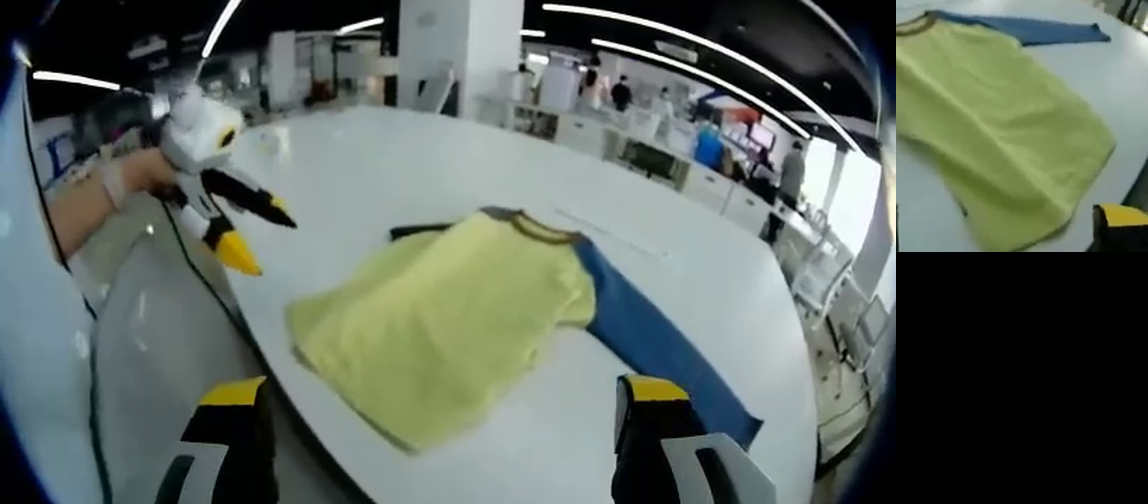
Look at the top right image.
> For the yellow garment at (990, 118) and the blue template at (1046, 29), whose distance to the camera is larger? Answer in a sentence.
When the yellow garment at (990, 118) and the blue template at (1046, 29) are compared by camera distance, the farther is the blue template.
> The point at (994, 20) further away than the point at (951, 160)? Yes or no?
Yes
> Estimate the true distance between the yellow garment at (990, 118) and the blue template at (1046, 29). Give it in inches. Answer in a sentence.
The direct distance between the yellow garment at (990, 118) and the blue template at (1046, 29) works out to 13.1 in.
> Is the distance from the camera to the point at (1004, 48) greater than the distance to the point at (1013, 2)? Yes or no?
No
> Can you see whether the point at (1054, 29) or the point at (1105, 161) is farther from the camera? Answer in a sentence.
Between the point at (1105, 161) and the point at (1054, 29), the one that lies farther from the camera is the point at (1054, 29).
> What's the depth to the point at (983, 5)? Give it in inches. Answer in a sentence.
The point at (983, 5) has a depth from the camera of 21.7 in.
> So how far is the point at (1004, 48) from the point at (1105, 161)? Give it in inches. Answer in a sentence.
The real-world distance between the point at (1004, 48) and the point at (1105, 161) is approximately 9.7 in.
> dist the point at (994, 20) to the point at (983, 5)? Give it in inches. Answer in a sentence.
The Euclidean distance from the point at (994, 20) to the point at (983, 5) measures 4.4 in.
